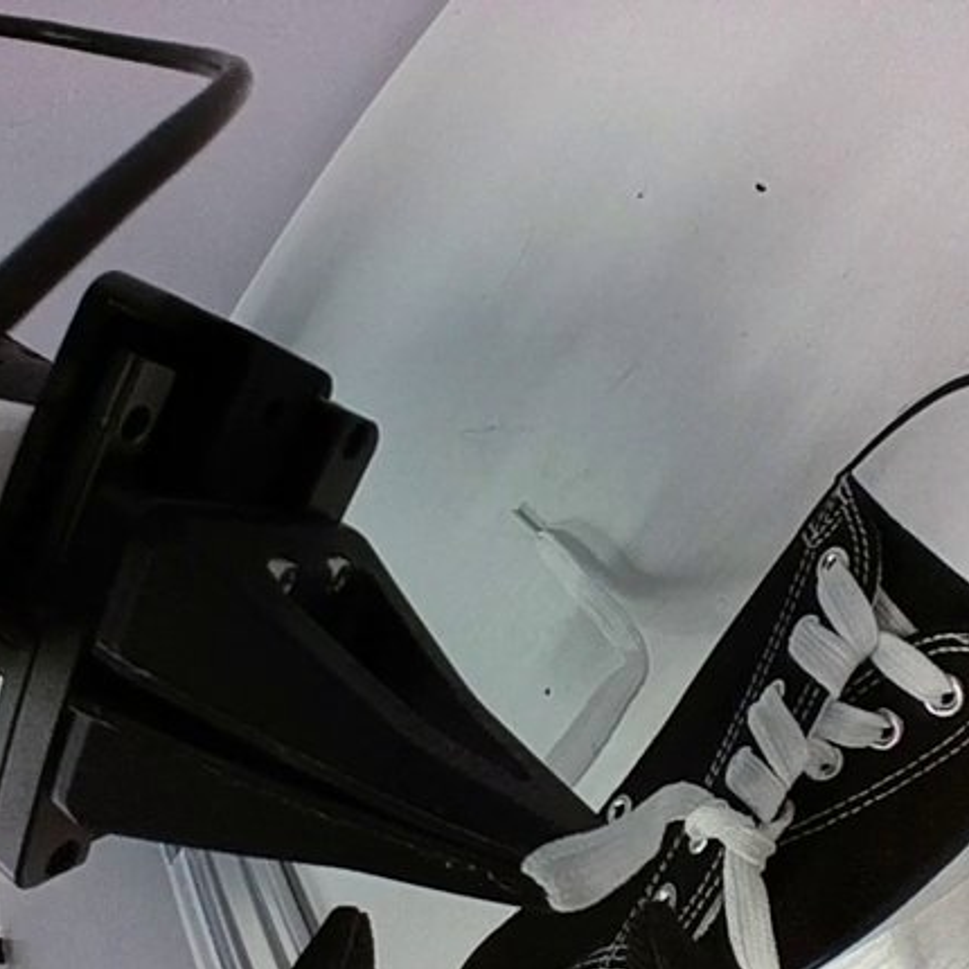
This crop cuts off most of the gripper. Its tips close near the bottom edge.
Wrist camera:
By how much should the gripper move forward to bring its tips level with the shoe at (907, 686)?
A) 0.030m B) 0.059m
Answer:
B)
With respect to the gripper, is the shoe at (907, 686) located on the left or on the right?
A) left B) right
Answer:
B)
